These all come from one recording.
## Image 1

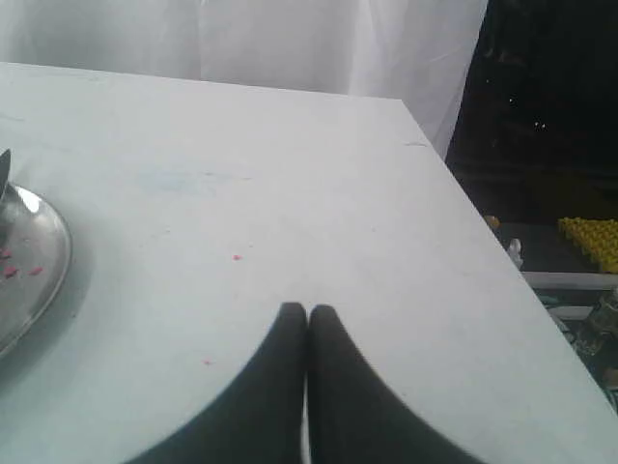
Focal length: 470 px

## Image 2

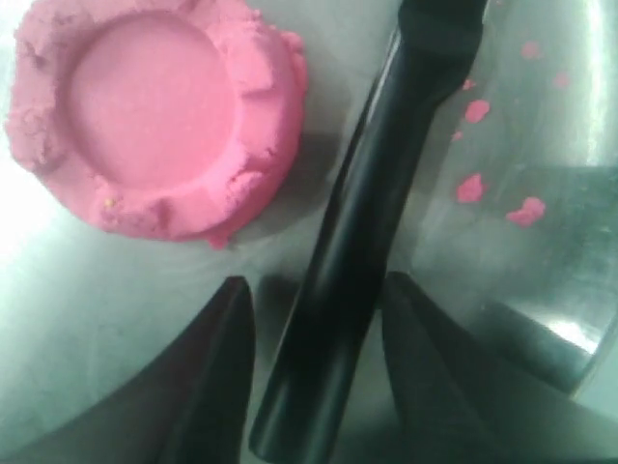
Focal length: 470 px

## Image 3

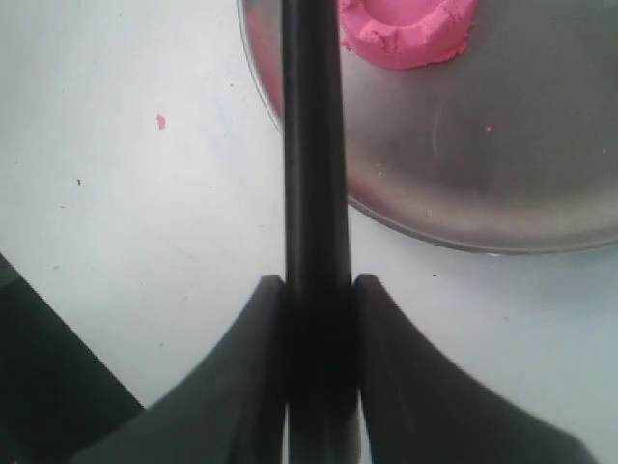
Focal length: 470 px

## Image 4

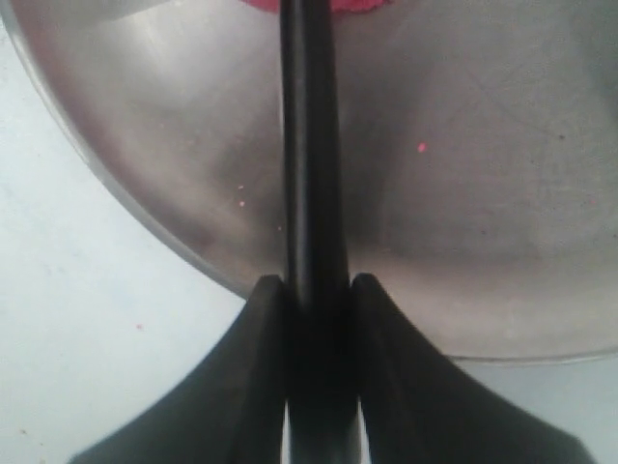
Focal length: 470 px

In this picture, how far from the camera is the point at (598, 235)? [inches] 5.0 inches.
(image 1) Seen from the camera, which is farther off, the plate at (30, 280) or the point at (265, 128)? The point at (265, 128).
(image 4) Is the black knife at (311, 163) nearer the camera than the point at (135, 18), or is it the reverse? The black knife at (311, 163).
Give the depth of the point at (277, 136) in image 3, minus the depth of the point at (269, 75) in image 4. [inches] 4.9 inches.
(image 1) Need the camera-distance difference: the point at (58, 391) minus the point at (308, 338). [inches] 7.0 inches.
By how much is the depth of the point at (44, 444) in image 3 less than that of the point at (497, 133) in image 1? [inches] 60.8 inches.
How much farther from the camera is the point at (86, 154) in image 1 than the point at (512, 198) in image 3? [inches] 10.7 inches.
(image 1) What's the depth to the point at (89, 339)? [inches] 12.1 inches.
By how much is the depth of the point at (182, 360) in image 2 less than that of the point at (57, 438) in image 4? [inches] 3.1 inches.
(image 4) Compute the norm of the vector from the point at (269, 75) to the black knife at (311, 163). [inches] 1.4 inches.
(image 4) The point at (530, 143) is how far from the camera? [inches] 5.1 inches.
